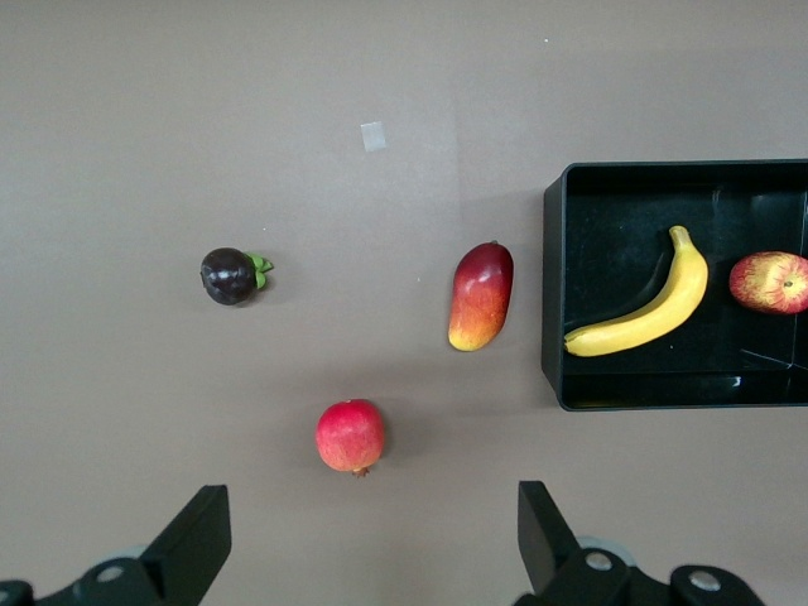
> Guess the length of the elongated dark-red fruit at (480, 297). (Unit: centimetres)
11.8 cm
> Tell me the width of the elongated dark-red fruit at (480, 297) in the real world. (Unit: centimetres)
6.1 cm
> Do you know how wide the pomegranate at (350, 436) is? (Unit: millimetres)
79 mm
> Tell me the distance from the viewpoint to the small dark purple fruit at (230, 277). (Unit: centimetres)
51.8 cm
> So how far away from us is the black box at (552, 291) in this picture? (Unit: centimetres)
52.0 cm
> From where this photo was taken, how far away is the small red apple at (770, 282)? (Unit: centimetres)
51.1 cm
